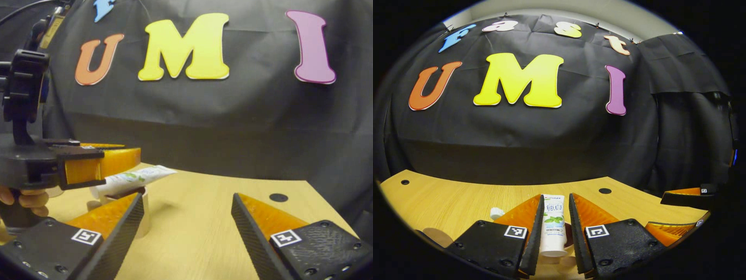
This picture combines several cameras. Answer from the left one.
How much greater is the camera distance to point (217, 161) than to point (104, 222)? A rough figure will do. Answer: about 49 cm
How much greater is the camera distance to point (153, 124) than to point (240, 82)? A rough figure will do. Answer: about 13 cm
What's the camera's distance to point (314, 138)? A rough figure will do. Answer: about 44 cm
